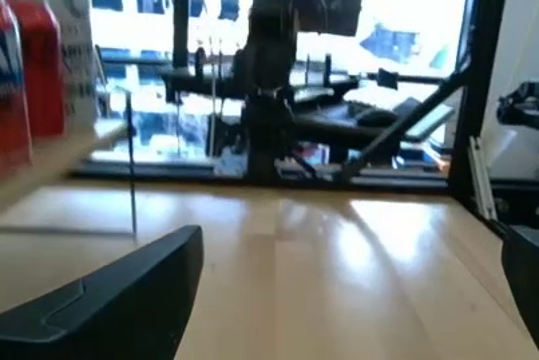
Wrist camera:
fingertip offset to the red can @ x=6, y=82 ... 21cm to the left / 1cm up / 19cm forward
